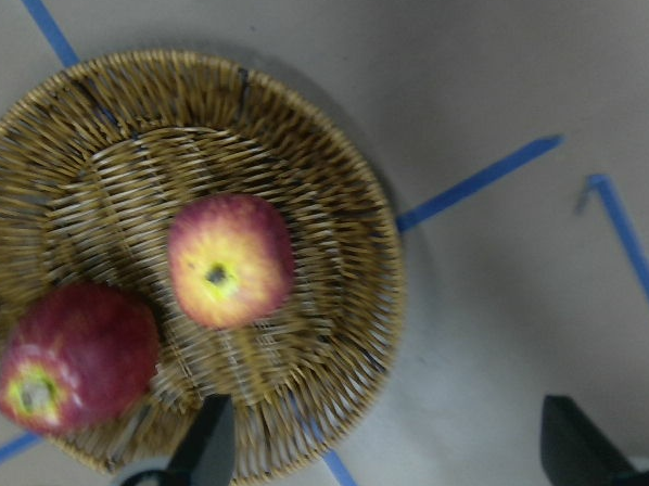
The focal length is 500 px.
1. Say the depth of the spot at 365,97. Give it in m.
0.289 meters, roughly.
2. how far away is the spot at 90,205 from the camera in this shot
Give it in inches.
11.5 inches or so.
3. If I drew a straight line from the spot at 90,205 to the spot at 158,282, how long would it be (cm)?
~5.9 centimeters
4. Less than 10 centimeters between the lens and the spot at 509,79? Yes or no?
no
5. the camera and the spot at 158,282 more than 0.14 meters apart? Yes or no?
yes
